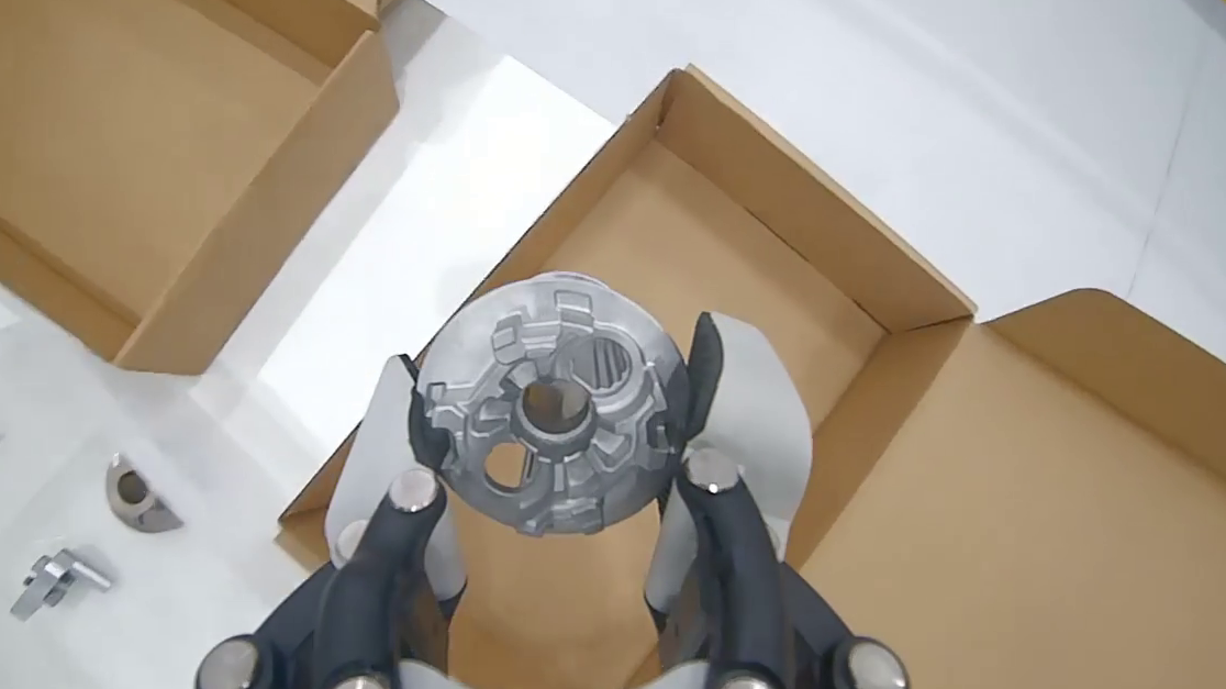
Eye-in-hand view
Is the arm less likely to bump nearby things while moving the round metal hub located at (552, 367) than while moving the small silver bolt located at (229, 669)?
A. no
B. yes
A
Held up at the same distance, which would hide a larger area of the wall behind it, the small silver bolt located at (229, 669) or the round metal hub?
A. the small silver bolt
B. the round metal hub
B
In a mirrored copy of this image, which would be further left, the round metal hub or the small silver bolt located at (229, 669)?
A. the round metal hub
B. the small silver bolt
A
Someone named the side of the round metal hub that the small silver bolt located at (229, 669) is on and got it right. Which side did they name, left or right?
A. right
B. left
B
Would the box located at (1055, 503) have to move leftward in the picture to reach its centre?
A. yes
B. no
A
